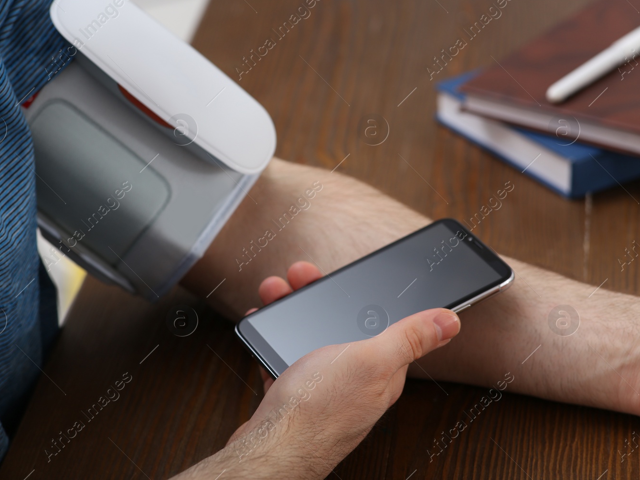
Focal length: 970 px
How far off is the blood pressure monitor from whoever took this picture? [millimeters]
528
Which is at a greater distance from the camera, the smartphone or the spot at (x=596, y=206)?
spot at (x=596, y=206)
Estimate the distance between the camera and the spot at (x=496, y=237). [millimeters]
589
How far is the spot at (x=359, y=283) from where the picture was taken? [millimeters]
506
Where along the depth axis is the spot at (x=283, y=351), counting from the camera? [millimeters]
484
How far off is the smartphone near (x=378, y=294) from the blood pressure monitor near (x=138, y=143)? [millimeters]
152
I want to know how far the spot at (x=596, y=206) is from the spot at (x=359, y=283). [millimeters]
188
